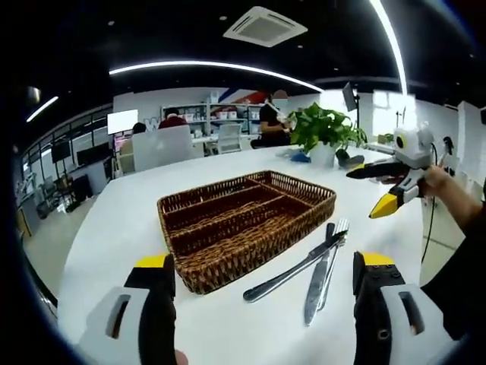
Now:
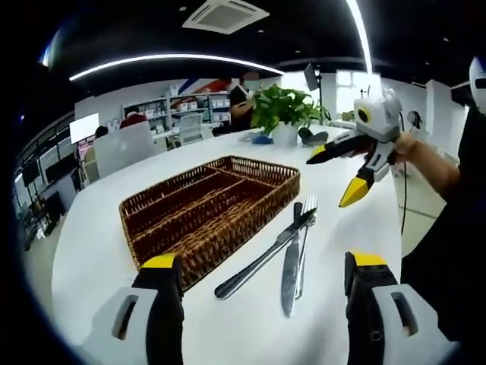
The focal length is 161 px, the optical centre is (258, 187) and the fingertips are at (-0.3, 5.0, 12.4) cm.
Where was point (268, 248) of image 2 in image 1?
[299, 262]
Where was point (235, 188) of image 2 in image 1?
[274, 202]
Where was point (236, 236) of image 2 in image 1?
[272, 247]
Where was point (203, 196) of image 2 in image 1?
[242, 206]
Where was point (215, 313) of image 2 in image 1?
[241, 315]
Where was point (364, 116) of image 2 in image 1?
[400, 143]
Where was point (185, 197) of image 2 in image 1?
[224, 204]
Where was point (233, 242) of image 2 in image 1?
[268, 253]
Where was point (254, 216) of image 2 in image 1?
[290, 231]
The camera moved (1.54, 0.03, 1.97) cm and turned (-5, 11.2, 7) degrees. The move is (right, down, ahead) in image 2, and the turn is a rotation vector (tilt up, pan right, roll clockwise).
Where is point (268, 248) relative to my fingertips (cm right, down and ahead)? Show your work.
Same point in image 1: (299, 262)
Lens distortion: small
Corrected for the turn = (299, 262) rotated by (5, -11.2, -7) degrees = (273, 240)
Disparity in y = 240 - 248 = -8 px, too small to triangulate
Estimated depth ≈ 22.5 cm
Right of the camera ≈ 1.5 cm
Down from the camera ≈ 8.9 cm
Offset = (right, down, depth) - fingertips = (1.5, 8.9, 22.5) - (-0.3, 5.0, 12.4) = (1.8, 3.9, 10.1) cm
Between the fingers? no
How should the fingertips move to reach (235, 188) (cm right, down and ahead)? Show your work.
Same point in image 1: (274, 202)
Lens distortion: small
Corrected for the turn = (274, 202) rotated by (5, -11.2, -7) degrees = (243, 188)
Disparity in x = 243 - 235 = 8 px, too small to triangulate
Estimated depth ≈ 31.1 cm
Right of the camera = (x - centre x) · depth / focal length = (235 - 258) · 31.1 / 161 = -4.4 cm
Down from the camera = (y - centre y) · depth / focal length = (188 - 187) · 31.1 / 161 = 0.2 cm
Offset = (right, down, depth) - fingertips = (-4.4, 0.2, 31.1) - (-0.3, 5.0, 12.4) = (-4.1, -4.8, 18.7) cm
Between the fingers? no
